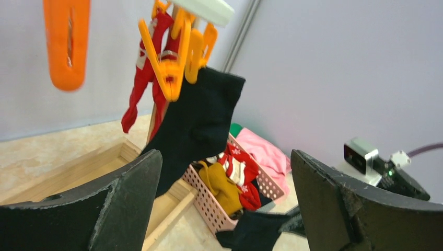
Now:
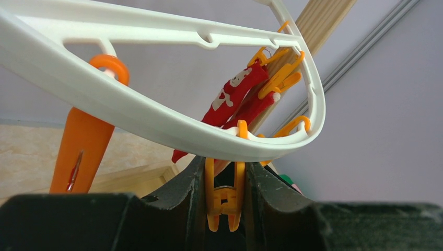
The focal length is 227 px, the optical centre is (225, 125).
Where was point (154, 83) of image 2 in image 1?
hidden
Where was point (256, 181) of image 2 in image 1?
on the gripper
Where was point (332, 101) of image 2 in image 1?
[251, 44]
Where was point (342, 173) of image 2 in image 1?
[279, 102]
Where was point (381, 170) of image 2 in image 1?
[305, 86]
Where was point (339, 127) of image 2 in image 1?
[264, 65]
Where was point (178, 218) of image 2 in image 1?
on the gripper
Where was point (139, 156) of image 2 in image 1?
[89, 146]
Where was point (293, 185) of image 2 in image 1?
[244, 128]
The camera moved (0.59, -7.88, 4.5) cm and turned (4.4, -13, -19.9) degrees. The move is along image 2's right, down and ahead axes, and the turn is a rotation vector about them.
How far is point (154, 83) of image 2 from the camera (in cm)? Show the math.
Same point in image 1: hidden, so can't triangulate
Depth ~ 56.8 cm
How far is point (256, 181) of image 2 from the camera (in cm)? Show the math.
Same point in image 1: it moves with the camera, so can't triangulate
Depth ~ 9.1 cm
